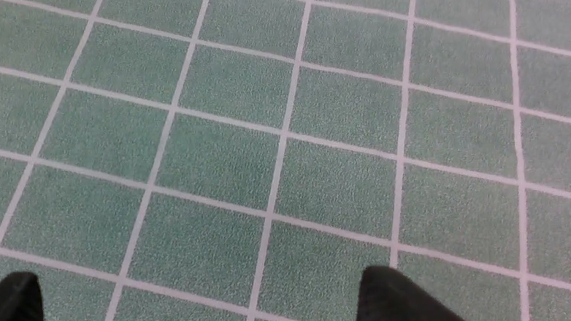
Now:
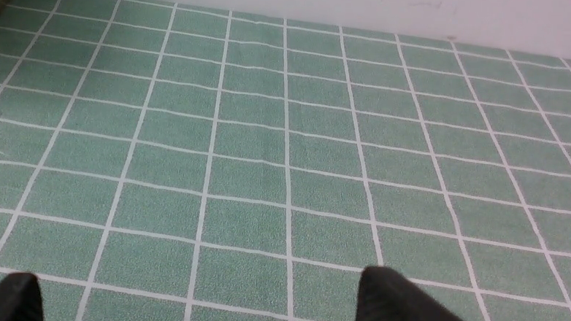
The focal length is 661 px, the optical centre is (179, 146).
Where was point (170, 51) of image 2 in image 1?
out of view
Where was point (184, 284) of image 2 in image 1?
[279, 113]
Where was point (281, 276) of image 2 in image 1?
[393, 106]
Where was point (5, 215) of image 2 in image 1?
[80, 21]
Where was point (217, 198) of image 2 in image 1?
[324, 4]
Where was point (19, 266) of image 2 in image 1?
[96, 84]
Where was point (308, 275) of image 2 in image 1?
[426, 106]
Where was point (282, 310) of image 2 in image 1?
[391, 148]
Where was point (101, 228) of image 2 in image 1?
[187, 40]
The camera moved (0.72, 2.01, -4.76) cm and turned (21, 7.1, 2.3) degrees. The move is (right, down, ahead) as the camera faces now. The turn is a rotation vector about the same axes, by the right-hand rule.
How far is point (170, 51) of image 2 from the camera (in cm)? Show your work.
In image 1: out of view, so can't triangulate
Depth by eye: about 50.4 cm
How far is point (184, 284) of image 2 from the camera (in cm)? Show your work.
In image 1: (279, 113)
Lens distortion: small
With the camera's turn undone = (279, 113) rotated by (-21, -7.1, -2.3) degrees = (202, 359)
Shift in y = 359 - 284 = 75 px
Pixels from centre = 359 - 146 = 213 px
Depth = (focal length * move down - pixels from centre * move ahead) / shift = (661 * 2.01 - 213 * (-4.76)) / 75 = (1328.61 - (-1013.88)) / 75 = 2342.49 / 75 = 31.2 cm
